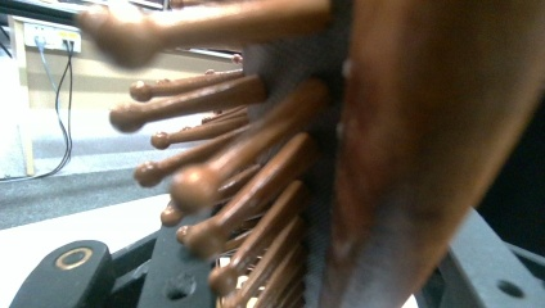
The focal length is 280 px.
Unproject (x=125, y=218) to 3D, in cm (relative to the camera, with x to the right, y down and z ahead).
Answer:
(-20.8, 9.1, 39.2)

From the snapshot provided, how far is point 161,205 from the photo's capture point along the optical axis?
43.6cm

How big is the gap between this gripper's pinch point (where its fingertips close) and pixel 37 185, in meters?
1.553

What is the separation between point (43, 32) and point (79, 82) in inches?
8.50

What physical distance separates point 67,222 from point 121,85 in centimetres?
114.3

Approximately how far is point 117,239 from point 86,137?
4.090 feet

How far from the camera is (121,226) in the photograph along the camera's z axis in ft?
1.239

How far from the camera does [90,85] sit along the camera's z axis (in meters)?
1.241

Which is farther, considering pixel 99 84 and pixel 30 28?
pixel 99 84

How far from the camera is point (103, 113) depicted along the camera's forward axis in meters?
1.341

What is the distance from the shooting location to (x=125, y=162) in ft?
5.124

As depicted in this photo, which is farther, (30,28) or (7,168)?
(7,168)

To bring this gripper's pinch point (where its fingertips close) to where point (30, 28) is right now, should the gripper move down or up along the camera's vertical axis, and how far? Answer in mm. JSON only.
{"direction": "up", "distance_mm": 472}

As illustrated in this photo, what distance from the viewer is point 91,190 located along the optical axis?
4.313 ft

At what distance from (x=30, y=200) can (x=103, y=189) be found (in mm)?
271

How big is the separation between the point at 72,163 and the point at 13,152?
0.290 metres

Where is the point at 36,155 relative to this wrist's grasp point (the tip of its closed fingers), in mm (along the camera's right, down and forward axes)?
(-1094, 5, 1159)

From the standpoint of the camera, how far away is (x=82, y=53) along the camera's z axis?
1171 millimetres

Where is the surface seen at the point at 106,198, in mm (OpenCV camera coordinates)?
(-782, 206, 1302)

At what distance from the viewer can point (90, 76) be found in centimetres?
122.6

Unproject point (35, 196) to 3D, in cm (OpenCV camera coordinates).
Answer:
(-101.8, 18.3, 118.7)

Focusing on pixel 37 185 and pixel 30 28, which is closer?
pixel 30 28

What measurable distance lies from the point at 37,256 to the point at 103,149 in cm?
131.5

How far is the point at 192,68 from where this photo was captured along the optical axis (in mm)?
1490
